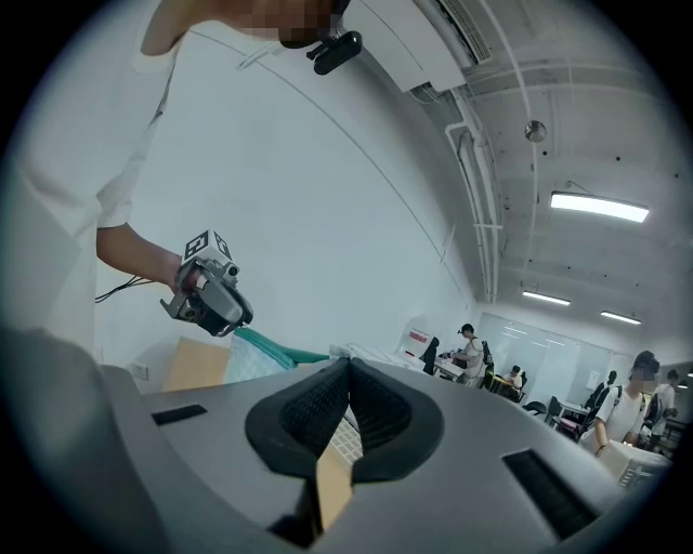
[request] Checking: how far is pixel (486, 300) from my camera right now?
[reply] About 13.3 feet.
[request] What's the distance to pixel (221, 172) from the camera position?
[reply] About 1.8 feet.
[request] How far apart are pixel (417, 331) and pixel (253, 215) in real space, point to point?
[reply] About 5.9 feet.
